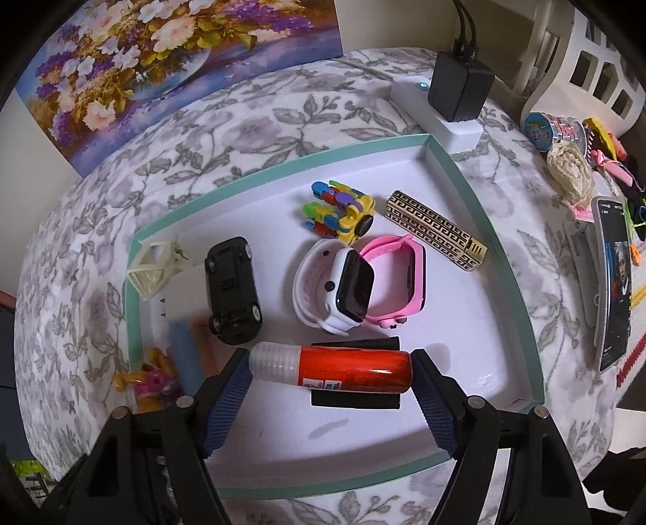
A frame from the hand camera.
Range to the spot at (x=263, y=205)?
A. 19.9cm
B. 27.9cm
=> A.
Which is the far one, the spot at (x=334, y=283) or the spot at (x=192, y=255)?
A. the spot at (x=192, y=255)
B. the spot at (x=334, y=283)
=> A.
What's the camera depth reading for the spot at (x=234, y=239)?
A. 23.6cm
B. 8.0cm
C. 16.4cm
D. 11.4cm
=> C.
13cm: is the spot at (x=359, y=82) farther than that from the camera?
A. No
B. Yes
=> B.
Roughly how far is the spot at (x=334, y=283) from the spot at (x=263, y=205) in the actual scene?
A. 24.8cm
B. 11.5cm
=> B.
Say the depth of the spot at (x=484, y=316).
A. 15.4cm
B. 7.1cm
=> A.
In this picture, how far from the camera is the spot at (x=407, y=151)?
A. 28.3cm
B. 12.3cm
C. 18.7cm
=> C.
